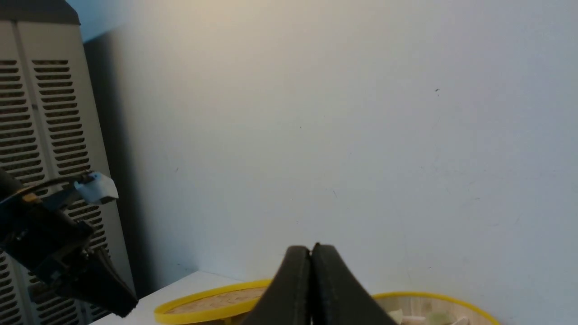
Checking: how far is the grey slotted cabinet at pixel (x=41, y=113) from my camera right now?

around 0.941m

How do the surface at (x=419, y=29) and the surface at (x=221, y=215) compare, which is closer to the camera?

the surface at (x=419, y=29)

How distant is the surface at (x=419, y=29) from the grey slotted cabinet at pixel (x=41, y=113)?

around 0.840m

